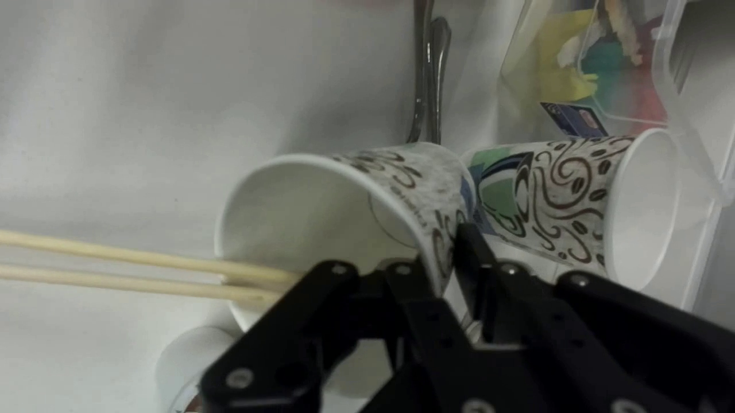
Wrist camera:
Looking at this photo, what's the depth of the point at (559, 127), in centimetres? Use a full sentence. The camera sees the point at (559, 127) at a depth of 33.7 centimetres.
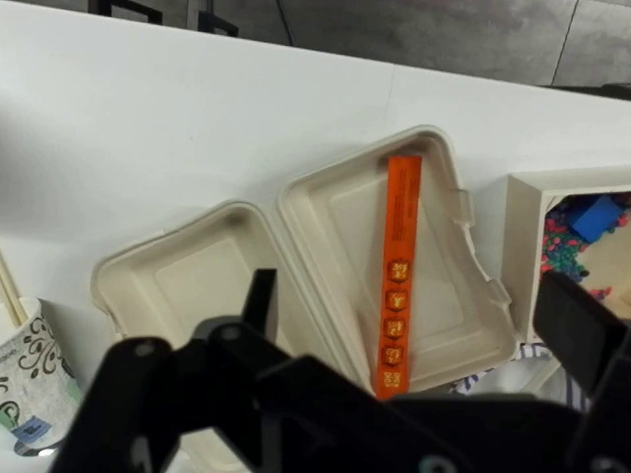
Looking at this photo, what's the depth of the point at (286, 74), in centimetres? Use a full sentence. The camera sees the point at (286, 74) at a depth of 38.7 centimetres.
